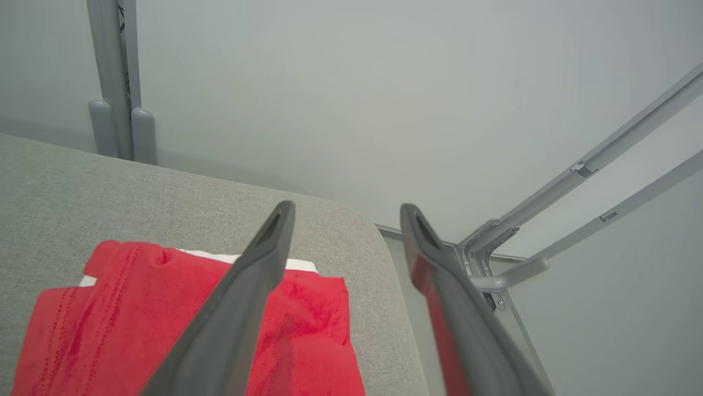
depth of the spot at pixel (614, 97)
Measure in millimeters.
589 mm
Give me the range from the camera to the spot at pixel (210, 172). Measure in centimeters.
65.3 cm
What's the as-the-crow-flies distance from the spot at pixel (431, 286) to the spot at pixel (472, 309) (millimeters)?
13 mm
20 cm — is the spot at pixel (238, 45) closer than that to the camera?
no
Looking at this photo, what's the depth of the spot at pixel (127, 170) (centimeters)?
30.5 cm
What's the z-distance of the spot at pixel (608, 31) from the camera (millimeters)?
484 mm
